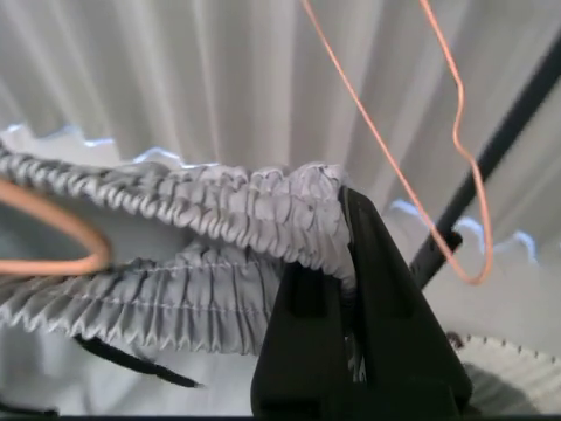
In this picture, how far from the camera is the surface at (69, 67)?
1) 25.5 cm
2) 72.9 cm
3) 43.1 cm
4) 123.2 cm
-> 4
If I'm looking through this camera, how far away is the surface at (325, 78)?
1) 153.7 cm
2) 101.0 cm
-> 2
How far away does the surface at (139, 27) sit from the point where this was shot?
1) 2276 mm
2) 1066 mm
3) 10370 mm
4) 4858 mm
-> 2
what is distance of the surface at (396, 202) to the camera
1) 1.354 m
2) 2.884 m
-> 1
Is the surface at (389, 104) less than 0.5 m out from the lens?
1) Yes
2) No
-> 2
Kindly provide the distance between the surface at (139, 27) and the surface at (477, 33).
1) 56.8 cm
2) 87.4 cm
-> 2
